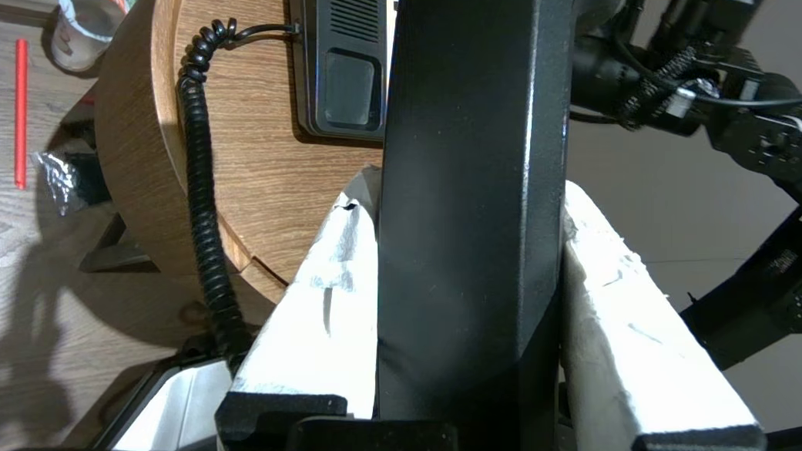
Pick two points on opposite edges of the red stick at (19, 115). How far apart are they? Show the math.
Actual span: about 23.6 cm
Edges: (19, 188), (21, 38)
Span in the image = sqrt((21 - 19)^2 + (188 - 38)^2) = 150 px
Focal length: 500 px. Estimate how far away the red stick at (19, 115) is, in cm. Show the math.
Depth = focal length * actual span / span in the image = 500 * 23.6 / 150 = 78.7 cm
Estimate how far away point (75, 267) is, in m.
0.764
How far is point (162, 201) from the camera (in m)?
0.342
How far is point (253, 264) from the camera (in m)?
0.341
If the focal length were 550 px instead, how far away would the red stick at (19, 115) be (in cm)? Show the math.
Depth = focal length * actual span / span in the image = 550 * 23.6 / 150 = 86.5 cm
